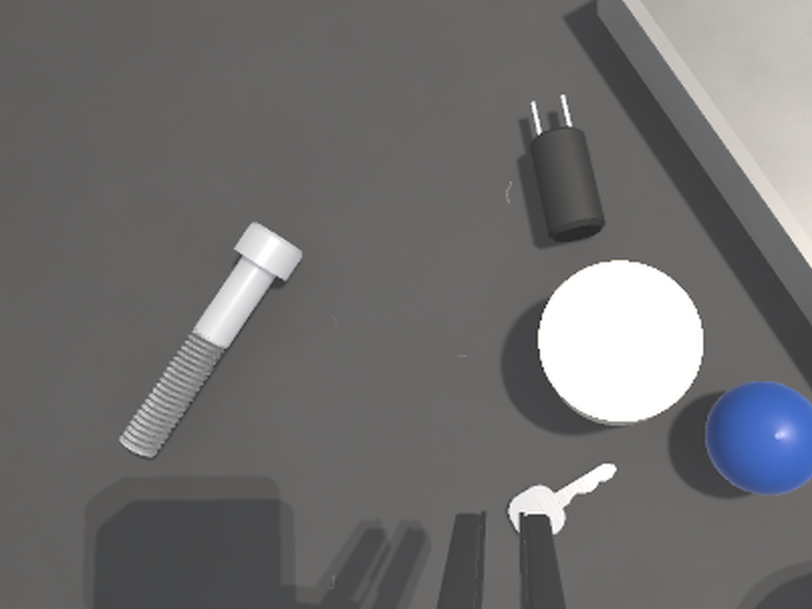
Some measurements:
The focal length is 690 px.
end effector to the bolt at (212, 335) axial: 12.1 centimeters
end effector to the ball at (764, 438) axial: 6.1 centimeters
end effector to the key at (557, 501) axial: 8.5 centimeters
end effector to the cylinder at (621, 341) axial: 8.5 centimeters
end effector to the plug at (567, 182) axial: 13.6 centimeters
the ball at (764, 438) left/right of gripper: right
